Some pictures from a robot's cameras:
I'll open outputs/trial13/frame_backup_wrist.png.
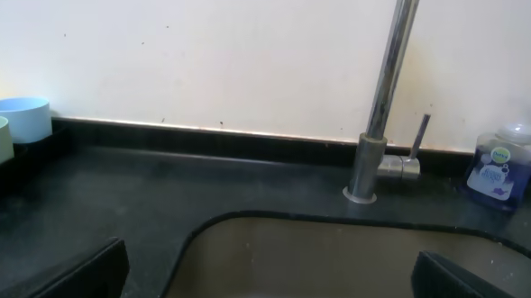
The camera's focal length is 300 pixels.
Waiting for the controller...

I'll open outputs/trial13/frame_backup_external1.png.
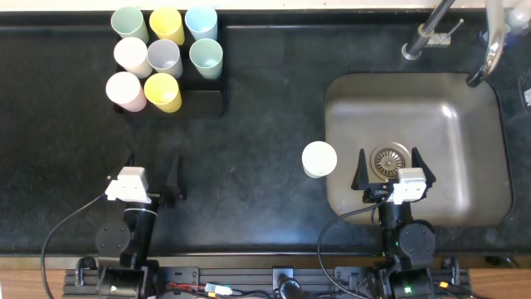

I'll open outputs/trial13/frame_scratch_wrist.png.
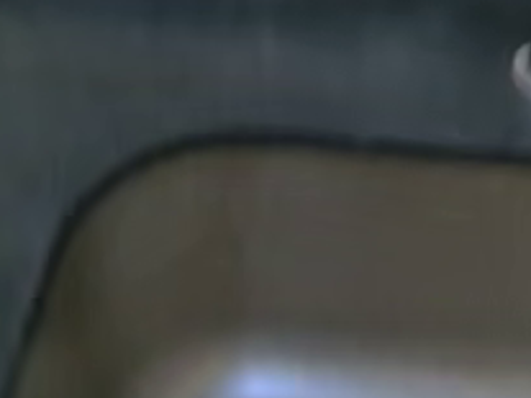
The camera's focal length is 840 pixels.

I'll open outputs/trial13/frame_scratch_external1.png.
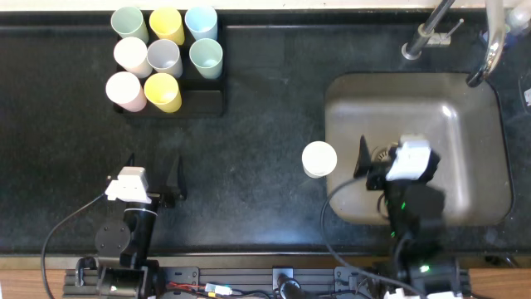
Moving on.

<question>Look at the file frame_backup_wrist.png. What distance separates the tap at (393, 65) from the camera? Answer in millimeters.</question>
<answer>approx. 362 millimetres</answer>
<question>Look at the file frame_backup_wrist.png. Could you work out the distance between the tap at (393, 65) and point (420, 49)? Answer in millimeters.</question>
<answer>approx. 118 millimetres</answer>
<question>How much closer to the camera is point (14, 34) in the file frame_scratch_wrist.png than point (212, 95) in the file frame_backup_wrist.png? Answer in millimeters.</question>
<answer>66 millimetres</answer>
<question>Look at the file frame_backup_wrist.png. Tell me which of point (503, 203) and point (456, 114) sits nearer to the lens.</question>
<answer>point (503, 203)</answer>
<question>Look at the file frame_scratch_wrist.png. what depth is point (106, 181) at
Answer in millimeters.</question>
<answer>approx. 352 millimetres</answer>
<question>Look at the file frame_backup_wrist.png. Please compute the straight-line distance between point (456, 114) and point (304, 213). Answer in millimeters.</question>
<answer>approx. 313 millimetres</answer>
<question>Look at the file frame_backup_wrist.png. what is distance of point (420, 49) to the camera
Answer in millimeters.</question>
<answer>approx. 440 millimetres</answer>
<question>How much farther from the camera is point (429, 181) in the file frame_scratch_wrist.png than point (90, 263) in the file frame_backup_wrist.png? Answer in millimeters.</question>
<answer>298 millimetres</answer>
